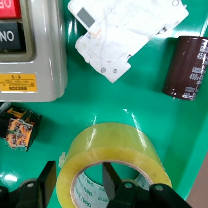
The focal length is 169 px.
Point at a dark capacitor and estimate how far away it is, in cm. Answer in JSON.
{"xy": [188, 67], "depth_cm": 13.6}
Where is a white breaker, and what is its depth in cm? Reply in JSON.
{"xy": [123, 30], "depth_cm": 12.3}
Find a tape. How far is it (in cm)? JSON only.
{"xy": [112, 151], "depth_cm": 14.2}
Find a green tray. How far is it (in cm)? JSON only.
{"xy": [101, 108], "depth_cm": 18.3}
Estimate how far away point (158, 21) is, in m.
0.12
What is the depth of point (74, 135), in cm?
19.7
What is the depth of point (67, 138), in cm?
19.9
